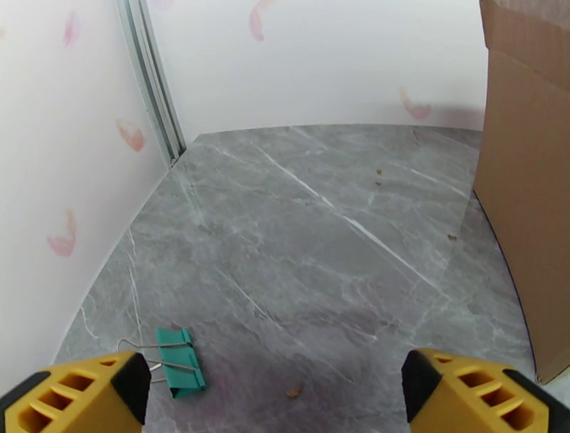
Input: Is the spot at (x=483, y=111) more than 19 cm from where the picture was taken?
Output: yes
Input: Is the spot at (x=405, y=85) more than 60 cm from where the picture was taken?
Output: no
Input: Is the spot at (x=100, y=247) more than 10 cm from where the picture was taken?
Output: yes
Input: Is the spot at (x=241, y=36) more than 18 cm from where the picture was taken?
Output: yes
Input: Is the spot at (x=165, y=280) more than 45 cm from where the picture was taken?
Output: no
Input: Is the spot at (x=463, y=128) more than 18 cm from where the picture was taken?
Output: yes
